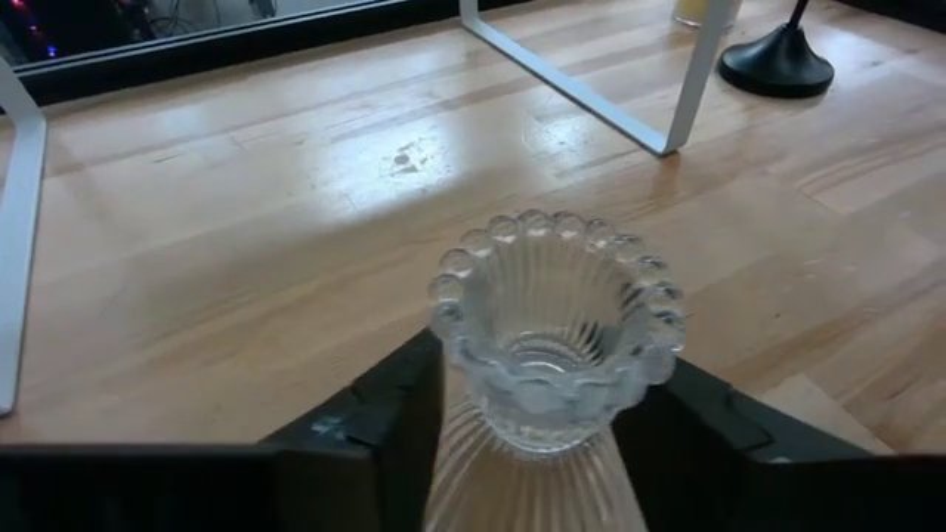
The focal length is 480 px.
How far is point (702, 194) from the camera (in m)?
0.25
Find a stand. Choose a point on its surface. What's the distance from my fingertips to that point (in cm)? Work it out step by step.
Where the fingertips would meet: at (520, 353), depth ≈ 11.0 cm
Stand: at (773, 67), depth ≈ 31.5 cm
Ahead = object depth - fingertip depth = 31.5 - 11.0 = 20.5 cm
Right of the fingertips ≈ 18.8 cm
Down from the fingertips ≈ -15.4 cm
Straight-line distance = sqrt(ahead^2 + right^2 + down^2) = sqrt(20.5^2 + 18.8^2 + (-15.4)^2) = 31.8 cm
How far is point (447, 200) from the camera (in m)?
0.24
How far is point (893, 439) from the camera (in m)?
0.16
